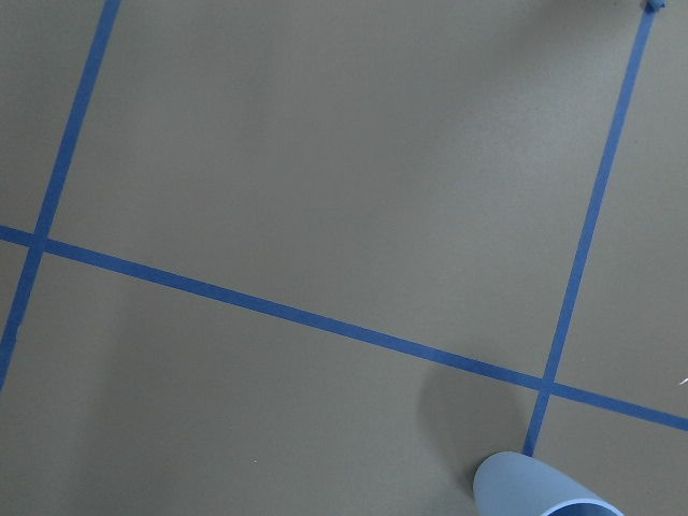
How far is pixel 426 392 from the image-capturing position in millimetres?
390

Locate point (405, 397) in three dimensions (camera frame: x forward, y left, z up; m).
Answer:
(0.388, -0.048, -0.106)

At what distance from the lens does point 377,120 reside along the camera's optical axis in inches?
15.01

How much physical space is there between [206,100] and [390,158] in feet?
0.468

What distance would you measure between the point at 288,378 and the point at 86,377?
0.145 m

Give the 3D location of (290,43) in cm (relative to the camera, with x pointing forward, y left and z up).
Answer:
(37.2, 4.0, 16.2)

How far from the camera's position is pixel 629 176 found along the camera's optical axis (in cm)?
40.7

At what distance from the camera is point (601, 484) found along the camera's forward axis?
16.09 inches

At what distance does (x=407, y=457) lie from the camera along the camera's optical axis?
1.276 feet

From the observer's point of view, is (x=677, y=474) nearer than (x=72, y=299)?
No

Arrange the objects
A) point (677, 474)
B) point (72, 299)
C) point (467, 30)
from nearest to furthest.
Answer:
point (72, 299) < point (467, 30) < point (677, 474)

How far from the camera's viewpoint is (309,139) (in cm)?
37.5

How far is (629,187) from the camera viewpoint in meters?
0.407

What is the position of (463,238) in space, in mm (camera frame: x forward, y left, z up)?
(391, -93, 18)

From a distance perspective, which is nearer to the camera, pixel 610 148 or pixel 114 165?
pixel 114 165

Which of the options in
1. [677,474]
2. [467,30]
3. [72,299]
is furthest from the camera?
[677,474]

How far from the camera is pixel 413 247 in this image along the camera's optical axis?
0.387m

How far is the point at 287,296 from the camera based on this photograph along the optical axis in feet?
1.233

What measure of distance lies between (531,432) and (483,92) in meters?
0.272

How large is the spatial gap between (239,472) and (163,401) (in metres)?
0.077

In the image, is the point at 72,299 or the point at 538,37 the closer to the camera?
the point at 72,299

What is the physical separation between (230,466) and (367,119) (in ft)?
0.918

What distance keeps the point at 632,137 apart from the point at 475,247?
0.161 metres
